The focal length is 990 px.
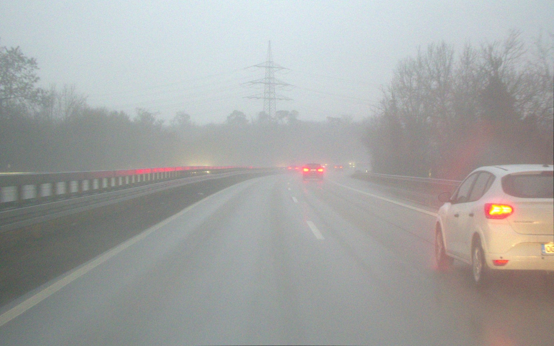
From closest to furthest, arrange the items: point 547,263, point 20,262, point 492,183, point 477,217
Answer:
point 547,263 → point 492,183 → point 477,217 → point 20,262

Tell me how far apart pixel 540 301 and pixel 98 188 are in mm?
15101

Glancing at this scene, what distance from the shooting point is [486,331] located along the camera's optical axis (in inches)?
390

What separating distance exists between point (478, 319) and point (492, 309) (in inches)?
14.9

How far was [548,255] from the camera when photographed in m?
9.98

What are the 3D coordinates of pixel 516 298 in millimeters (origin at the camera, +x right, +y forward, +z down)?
(2462, 10064, 1310)

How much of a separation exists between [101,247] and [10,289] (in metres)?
5.08

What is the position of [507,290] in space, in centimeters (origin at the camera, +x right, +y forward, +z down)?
(240, 1021, 124)

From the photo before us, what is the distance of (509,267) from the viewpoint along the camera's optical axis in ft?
33.8

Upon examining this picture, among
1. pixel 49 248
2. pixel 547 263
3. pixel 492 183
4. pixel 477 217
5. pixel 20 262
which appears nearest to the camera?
pixel 547 263

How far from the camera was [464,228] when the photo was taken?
13.0 m

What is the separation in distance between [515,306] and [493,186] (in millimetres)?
1299

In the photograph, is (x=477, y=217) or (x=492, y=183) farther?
(x=477, y=217)

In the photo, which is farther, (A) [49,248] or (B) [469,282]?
(A) [49,248]

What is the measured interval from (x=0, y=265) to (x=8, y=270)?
1.29ft

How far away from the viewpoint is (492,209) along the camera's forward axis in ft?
38.4

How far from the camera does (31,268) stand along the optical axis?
1347 centimetres

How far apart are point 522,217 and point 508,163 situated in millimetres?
575

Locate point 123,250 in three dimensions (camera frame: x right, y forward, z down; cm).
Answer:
(-250, 1628, 133)

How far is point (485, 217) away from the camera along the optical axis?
435 inches

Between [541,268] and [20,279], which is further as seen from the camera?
[20,279]

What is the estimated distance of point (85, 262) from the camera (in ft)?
46.6

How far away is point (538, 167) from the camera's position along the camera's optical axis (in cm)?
1028
